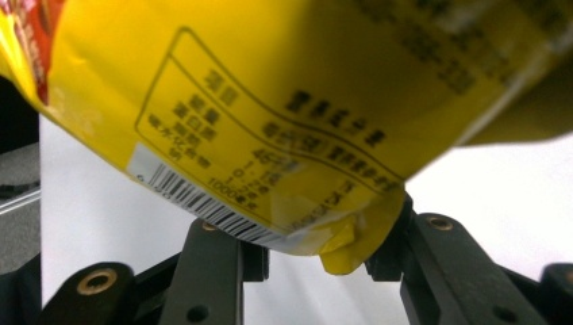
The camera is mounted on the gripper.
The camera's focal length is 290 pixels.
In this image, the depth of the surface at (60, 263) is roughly 15.6 cm.
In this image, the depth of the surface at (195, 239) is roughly 6.8 cm.
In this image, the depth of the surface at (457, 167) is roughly 17.4 cm.
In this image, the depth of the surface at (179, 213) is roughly 17.1 cm.
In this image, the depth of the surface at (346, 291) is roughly 13.3 cm.
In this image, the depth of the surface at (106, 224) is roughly 17.0 cm.
